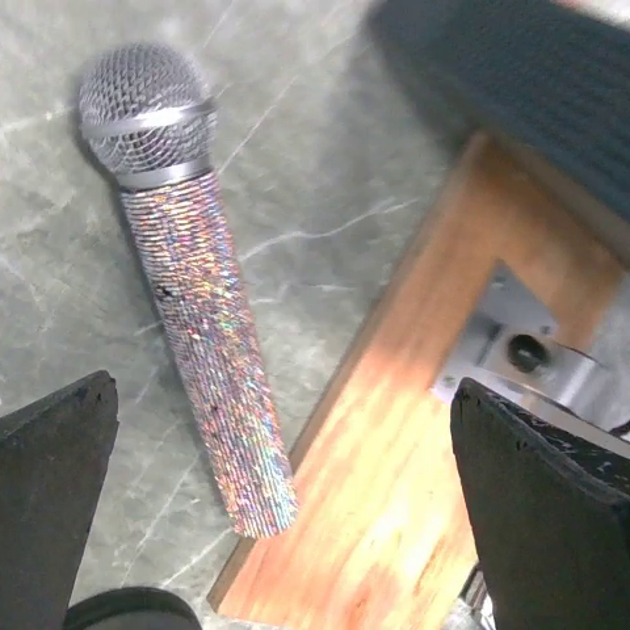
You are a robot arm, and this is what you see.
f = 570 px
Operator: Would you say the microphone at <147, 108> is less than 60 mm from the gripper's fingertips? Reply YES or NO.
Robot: NO
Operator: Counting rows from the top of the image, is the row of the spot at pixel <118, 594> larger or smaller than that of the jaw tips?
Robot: larger
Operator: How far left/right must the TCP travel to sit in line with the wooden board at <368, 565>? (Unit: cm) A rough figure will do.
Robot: right 5
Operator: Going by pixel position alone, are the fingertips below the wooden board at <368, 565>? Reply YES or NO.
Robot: NO
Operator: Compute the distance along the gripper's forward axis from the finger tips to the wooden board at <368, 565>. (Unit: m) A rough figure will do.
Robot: 0.03
